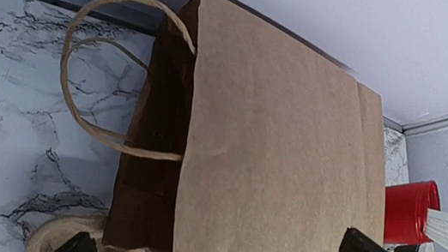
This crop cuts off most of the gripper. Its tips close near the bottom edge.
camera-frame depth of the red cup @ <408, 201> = 37 cm.
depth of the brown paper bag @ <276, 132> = 21 cm.
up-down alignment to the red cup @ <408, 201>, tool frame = 21 cm down.
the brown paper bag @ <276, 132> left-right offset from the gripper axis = 4 cm right.
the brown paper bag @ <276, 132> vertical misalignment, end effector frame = 2 cm down.
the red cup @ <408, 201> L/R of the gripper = Right.
